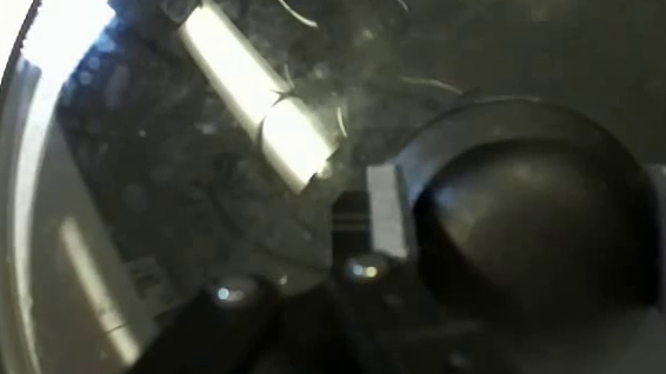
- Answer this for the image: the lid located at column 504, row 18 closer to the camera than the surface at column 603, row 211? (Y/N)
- N
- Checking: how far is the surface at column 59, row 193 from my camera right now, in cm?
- 20.1 centimetres, roughly.
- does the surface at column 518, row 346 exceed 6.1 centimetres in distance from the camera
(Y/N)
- Y
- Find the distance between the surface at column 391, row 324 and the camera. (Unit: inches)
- That's 4.4 inches.
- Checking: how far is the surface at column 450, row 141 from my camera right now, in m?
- Depth: 0.159 metres.
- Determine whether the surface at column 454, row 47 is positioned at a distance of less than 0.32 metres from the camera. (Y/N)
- Y
